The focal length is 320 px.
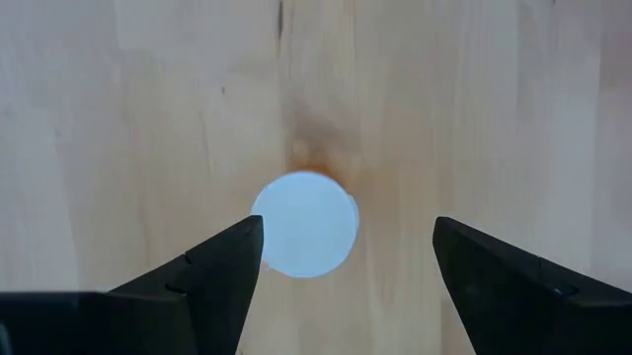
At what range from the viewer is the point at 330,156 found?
19.7cm

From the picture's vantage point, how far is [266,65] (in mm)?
191

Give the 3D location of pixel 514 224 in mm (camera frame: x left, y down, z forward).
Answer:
(-124, 28, 200)

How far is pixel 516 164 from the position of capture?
195mm

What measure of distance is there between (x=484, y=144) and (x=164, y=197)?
0.662 ft

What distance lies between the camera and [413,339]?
21.0 cm

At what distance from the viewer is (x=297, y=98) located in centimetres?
19.3

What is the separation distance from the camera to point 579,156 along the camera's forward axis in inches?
7.65

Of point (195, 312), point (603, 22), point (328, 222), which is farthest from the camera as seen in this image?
point (603, 22)

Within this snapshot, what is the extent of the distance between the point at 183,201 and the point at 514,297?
0.609 feet

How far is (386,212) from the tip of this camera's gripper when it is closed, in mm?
96

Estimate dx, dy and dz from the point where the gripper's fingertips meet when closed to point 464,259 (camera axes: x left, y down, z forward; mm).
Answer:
(-30, 3, -23)

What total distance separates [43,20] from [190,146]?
0.113 metres

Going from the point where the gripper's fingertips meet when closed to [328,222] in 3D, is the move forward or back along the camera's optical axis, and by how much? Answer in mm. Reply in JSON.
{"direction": "forward", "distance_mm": 24}

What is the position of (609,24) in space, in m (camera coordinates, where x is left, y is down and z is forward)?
(-0.170, -0.091, 0.185)

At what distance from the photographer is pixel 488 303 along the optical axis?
0.077 meters

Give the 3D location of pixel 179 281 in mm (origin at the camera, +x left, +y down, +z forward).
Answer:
(28, 20, 64)

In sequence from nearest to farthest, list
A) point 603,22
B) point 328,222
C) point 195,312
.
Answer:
point 195,312 → point 328,222 → point 603,22

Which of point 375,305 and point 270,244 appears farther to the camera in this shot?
point 375,305

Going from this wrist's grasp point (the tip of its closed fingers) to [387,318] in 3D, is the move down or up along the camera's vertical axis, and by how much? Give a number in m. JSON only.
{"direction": "down", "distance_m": 0.071}

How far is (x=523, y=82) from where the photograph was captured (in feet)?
0.621

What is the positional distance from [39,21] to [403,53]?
0.217m

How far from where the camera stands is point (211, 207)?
202 mm

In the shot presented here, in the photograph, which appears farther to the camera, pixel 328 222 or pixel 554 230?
pixel 554 230

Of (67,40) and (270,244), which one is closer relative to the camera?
(270,244)

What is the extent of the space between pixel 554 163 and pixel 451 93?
7.8cm

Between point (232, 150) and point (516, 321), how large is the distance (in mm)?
168
